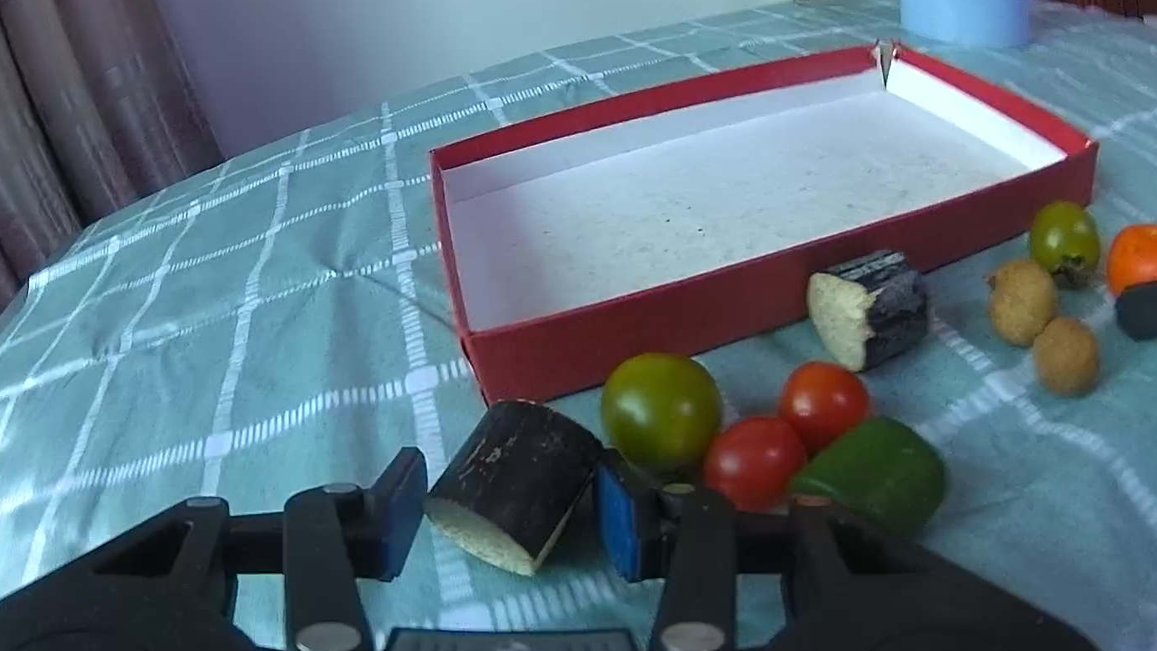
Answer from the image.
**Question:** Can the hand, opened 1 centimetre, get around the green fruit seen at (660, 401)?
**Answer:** No

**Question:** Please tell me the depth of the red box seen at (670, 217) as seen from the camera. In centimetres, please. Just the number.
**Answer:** 28.0

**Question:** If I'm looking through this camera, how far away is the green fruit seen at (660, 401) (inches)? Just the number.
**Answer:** 6.2

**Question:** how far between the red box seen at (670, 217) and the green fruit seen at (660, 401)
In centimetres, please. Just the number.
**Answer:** 14.4

